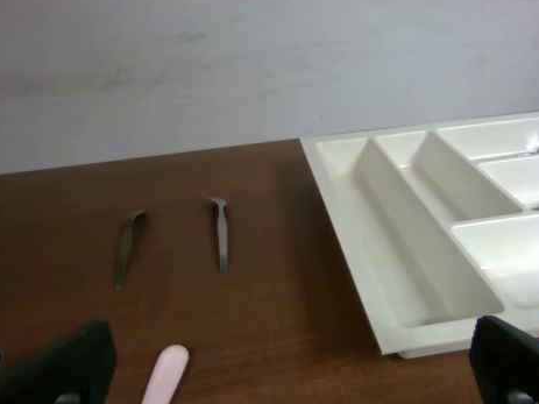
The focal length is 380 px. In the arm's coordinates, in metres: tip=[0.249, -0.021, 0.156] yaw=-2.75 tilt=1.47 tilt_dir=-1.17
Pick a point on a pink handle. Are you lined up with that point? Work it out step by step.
Pink handle: at (174, 355)
Going straight down, the gripper lands: below the picture
Offset right in the picture ≈ -0.100 m
Offset up in the picture ≈ 0.113 m
Picture right, in the arm's axes = (cos(yaw), sin(yaw)) = (cos(-2.75), sin(-2.75)) = (-0.924, -0.382)
Picture up, in the arm's axes = (-sin(yaw), cos(yaw)) = (0.382, -0.924)
Move = offset right × picture right + offset up × picture up = -0.100 × (-0.924, -0.382) + 0.113 × (0.382, -0.924) = (0.136, -0.066) m
Target = tip + move = (0.249, -0.021) + (0.136, -0.066) = (0.385, -0.087) m
Length of the move = √(0.136² + (-0.066)²) = 0.151 m
Lined up (within 0.02 m)? 0.151 ≥ 0.02, so no
